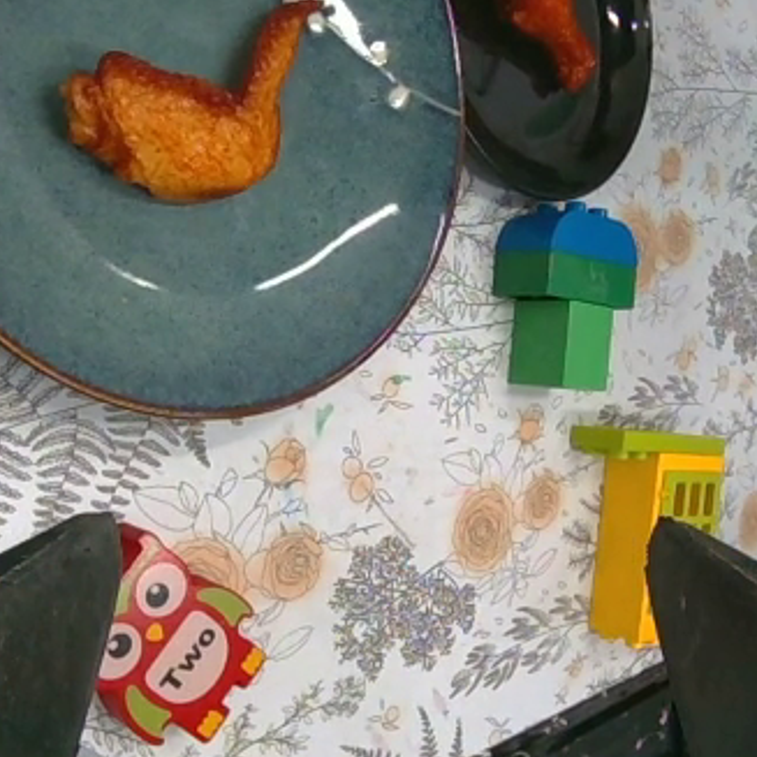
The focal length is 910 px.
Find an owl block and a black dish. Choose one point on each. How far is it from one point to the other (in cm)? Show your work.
Owl block: pixel (174, 653), depth ≈ 29.3 cm
Black dish: pixel (552, 142), depth ≈ 40.5 cm
Offset across the image ≈ 24.6 cm
Depth offset = 40.5 − 29.3 = 11.2 cm
Distance = √(offset across the image² + depth offset²) = √(24.6² + 11.2²) = 27.0 cm
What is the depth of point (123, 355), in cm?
26.9
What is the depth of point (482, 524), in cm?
41.4
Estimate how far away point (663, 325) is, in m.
0.496
